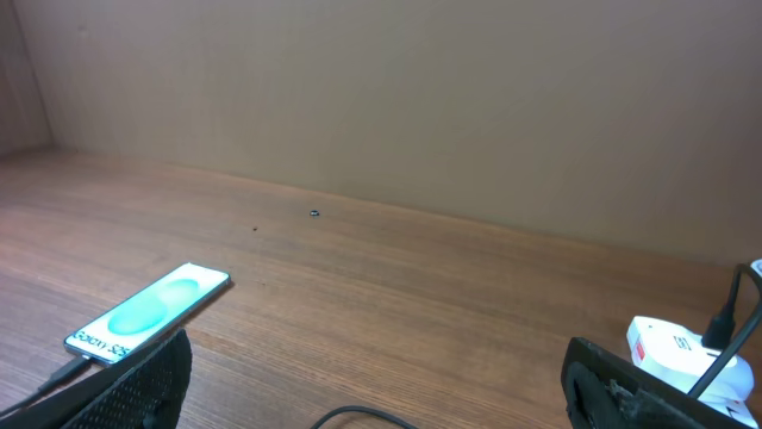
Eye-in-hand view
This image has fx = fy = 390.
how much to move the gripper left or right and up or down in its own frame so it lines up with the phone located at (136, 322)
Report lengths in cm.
Move the gripper 22.7 cm to the left and 17.0 cm down.
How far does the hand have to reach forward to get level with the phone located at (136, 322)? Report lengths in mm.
I'd say 210 mm.
